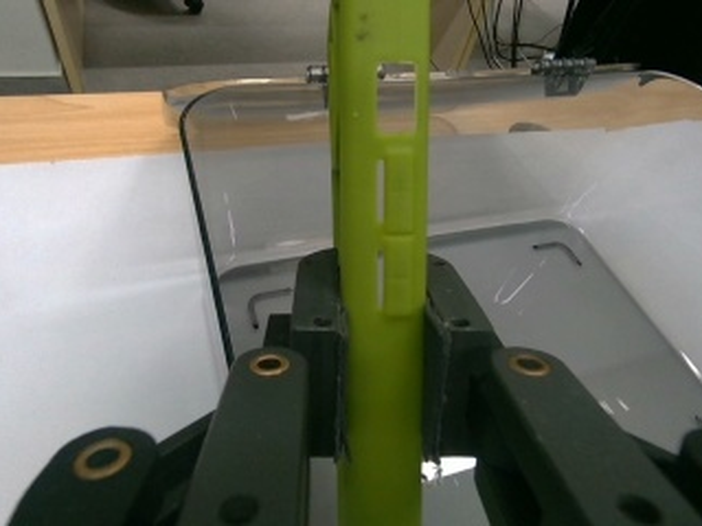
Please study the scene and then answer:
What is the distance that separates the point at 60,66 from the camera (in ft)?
3.89

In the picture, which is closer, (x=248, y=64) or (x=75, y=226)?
(x=75, y=226)

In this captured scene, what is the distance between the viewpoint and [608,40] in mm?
1223

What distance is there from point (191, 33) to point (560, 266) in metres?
1.63

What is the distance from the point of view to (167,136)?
1.030ft

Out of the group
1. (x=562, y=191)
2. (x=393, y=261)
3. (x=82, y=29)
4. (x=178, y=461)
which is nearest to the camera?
(x=178, y=461)

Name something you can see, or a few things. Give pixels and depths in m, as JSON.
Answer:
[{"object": "lime-green phone case", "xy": [382, 207], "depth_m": 0.085}]

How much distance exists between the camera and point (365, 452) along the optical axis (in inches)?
3.57

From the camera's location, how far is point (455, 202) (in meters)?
0.27

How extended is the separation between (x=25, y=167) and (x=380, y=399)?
255 millimetres

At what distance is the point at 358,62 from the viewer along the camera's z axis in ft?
0.27

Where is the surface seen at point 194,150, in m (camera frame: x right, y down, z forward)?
(-0.049, -0.035, 0.145)

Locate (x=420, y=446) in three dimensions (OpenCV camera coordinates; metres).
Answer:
(0.013, 0.035, 0.092)

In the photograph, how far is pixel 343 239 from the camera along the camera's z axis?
89 millimetres

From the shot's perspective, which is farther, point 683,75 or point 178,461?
point 683,75

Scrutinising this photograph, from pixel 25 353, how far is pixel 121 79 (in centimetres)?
139.7

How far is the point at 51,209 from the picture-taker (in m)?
0.23

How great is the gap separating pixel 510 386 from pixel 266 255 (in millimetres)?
185
